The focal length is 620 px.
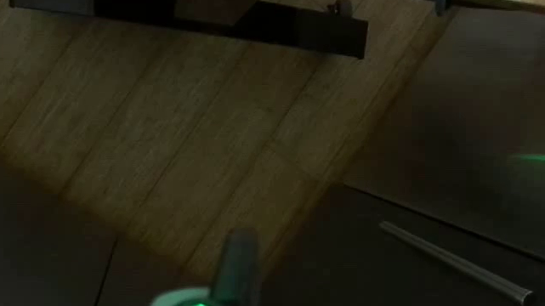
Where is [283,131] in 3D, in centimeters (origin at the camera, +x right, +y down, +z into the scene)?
(2.4, -4.4, 128.7)

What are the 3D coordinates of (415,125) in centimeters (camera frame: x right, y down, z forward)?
(24.8, -4.7, 107.1)

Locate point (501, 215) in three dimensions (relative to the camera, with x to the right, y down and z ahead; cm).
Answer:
(23.9, 6.5, 63.7)

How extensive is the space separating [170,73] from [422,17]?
0.536 meters

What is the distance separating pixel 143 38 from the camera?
4.056 ft

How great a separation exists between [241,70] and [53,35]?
1.172ft

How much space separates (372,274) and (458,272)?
0.198 m

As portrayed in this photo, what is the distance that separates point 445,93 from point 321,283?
0.379 meters

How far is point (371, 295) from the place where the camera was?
78.0 centimetres

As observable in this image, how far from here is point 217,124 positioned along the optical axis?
126.7 cm

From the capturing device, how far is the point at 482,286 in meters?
0.584

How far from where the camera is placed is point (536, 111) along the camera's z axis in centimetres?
71.6

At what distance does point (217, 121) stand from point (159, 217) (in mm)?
224

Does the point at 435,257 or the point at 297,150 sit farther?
the point at 297,150

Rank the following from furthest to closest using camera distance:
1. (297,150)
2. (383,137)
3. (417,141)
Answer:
(297,150), (383,137), (417,141)

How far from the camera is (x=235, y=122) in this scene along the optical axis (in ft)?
4.171

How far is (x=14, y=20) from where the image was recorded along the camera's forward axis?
1.204 meters

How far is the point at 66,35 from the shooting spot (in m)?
1.218

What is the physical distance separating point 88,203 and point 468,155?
2.490 ft

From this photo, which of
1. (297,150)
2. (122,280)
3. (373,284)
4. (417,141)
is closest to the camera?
(373,284)

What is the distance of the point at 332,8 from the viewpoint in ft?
4.071

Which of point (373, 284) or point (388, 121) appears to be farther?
point (388, 121)
